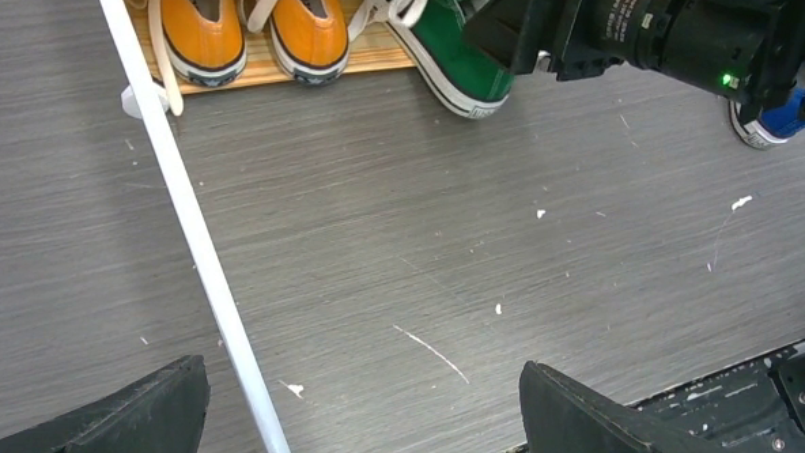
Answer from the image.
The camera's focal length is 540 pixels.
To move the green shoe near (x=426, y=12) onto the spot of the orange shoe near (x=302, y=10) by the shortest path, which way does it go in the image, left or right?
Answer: left
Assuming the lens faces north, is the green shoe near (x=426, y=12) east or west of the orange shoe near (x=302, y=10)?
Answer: east
